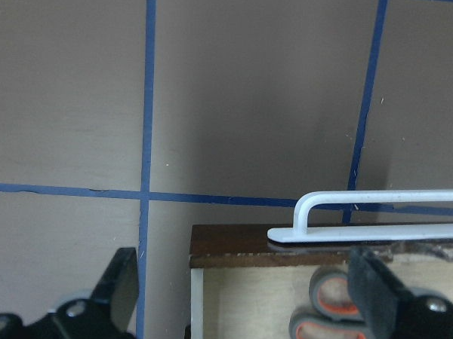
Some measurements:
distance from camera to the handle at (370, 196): 11 inches
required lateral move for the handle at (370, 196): Right
